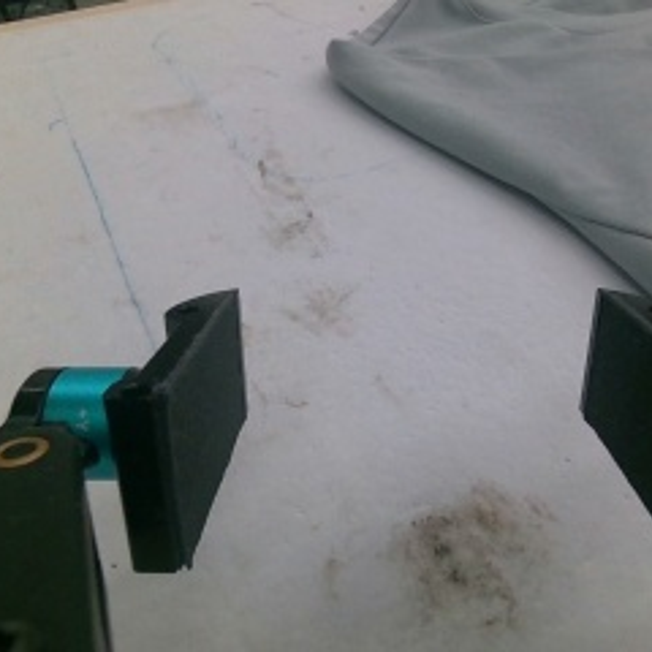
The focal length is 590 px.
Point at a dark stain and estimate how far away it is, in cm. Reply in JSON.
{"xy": [474, 547], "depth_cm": 11.8}
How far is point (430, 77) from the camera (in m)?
0.240
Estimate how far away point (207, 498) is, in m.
0.084
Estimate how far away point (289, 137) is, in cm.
22.9
